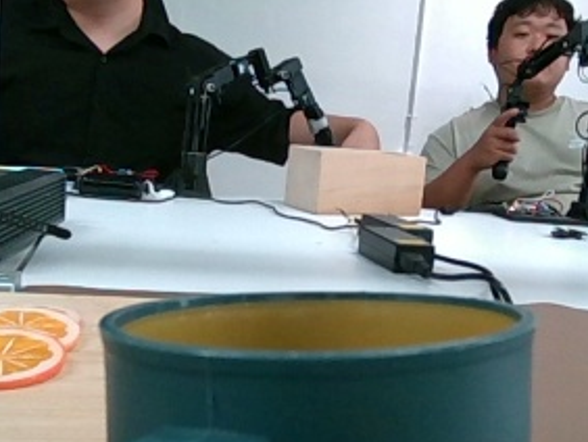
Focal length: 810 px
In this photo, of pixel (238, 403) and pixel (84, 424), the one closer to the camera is pixel (238, 403).
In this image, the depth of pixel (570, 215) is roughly 1317 mm.
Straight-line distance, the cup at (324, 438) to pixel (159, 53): 1244 mm.
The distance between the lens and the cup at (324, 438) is 107 mm.
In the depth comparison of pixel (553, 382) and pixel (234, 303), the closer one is pixel (234, 303).
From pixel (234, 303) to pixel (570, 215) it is 1240 mm.
